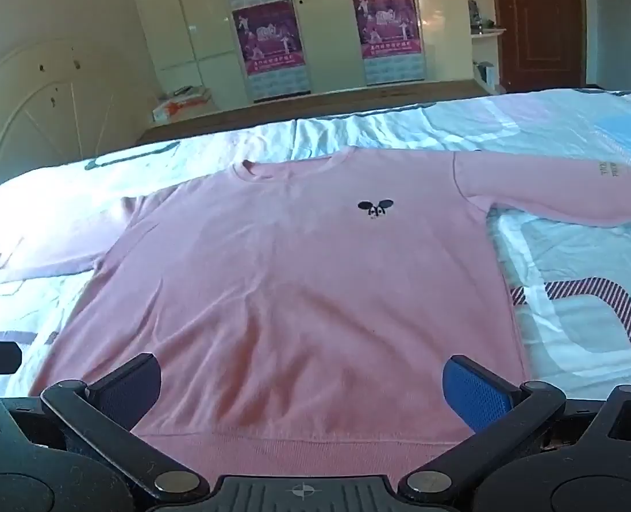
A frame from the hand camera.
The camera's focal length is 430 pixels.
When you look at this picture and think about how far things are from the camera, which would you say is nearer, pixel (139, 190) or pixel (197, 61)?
pixel (139, 190)
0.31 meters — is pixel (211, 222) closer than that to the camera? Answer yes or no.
No.
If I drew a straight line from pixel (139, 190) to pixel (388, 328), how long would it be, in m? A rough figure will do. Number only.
0.57
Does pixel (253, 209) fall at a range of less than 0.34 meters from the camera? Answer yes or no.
No.
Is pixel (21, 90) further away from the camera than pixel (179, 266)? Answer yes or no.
Yes.
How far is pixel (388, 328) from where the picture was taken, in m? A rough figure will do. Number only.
0.38
